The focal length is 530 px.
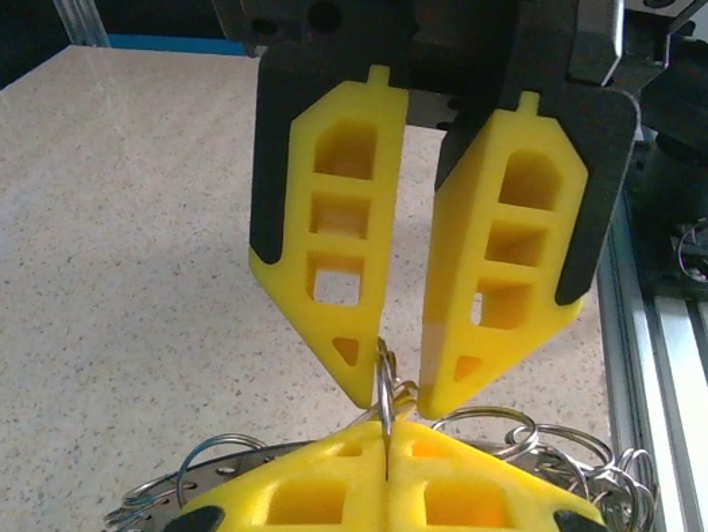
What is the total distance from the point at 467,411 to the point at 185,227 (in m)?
0.288

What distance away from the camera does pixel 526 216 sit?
0.310 feet

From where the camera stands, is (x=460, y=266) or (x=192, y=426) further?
(x=192, y=426)

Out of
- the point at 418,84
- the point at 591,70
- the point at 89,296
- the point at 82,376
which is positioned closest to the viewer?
the point at 591,70

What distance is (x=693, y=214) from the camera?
0.394m

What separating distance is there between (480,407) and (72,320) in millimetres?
298

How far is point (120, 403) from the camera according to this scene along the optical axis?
0.341 meters

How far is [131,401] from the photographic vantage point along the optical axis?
34.2cm

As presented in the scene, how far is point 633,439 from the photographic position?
29.8cm

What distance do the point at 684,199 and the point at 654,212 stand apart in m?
0.026

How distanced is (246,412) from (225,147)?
1.021 feet

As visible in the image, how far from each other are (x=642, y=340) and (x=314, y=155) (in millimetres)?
329

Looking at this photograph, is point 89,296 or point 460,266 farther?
point 89,296

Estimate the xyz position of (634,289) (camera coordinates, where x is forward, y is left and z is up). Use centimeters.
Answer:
(37.6, -20.7, -1.7)

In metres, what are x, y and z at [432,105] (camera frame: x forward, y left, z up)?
(0.136, -0.021, 0.042)

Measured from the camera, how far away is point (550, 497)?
65 millimetres

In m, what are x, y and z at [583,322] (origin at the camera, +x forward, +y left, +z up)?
(0.361, -0.161, -0.039)

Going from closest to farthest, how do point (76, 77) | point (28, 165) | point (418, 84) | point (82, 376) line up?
point (418, 84) → point (82, 376) → point (28, 165) → point (76, 77)

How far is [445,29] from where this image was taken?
0.338 ft

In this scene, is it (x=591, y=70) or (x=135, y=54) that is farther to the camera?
(x=135, y=54)

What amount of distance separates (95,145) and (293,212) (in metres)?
0.556

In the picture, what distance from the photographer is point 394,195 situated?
94mm

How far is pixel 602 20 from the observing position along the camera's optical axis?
0.285 ft
